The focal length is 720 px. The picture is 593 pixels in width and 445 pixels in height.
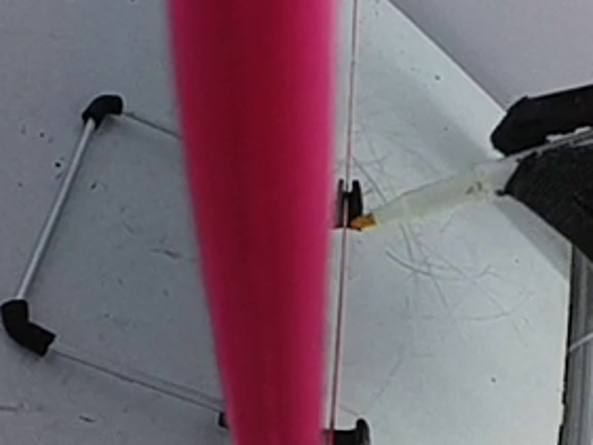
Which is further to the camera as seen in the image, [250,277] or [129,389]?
[129,389]

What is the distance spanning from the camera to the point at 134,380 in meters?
0.30

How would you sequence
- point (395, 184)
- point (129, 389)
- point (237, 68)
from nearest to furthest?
1. point (237, 68)
2. point (129, 389)
3. point (395, 184)

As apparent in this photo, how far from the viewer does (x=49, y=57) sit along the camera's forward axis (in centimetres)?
37.7

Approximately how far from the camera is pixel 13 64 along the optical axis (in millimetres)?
356

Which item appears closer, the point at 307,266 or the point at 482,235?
the point at 307,266

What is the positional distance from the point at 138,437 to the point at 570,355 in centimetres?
37.7

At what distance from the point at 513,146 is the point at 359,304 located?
246 mm

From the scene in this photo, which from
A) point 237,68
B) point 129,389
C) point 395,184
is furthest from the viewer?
point 395,184

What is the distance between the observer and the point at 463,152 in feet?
2.04

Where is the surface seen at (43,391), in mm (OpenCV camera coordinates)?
(-100, 68, 268)

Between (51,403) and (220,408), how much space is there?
79 mm

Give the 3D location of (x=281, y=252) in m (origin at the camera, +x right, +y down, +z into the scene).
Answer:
(-0.001, 0.002, 0.042)

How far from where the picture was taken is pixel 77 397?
0.28m

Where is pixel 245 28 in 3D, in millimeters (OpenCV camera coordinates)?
(-3, -10, 36)

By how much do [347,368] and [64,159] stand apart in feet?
0.60

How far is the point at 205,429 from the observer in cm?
30.5

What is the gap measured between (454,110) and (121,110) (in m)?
0.38

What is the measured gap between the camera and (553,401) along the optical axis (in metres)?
0.48

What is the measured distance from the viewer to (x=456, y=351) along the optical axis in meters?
0.45

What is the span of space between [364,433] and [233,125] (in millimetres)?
315

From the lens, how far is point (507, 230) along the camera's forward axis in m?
0.58
